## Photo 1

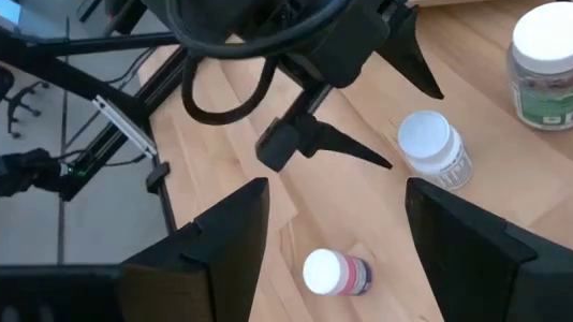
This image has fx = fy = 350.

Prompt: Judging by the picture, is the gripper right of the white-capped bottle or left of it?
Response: Left

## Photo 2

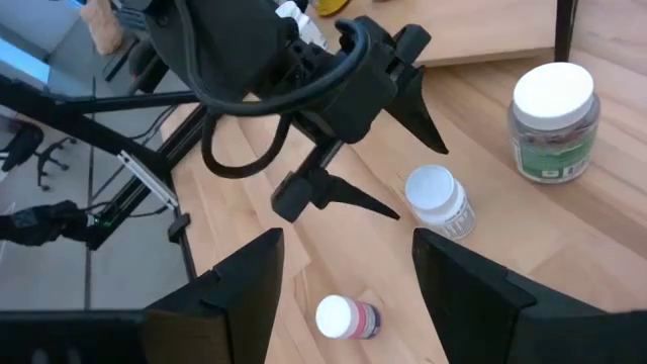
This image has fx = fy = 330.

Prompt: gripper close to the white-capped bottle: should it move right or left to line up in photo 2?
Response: Right

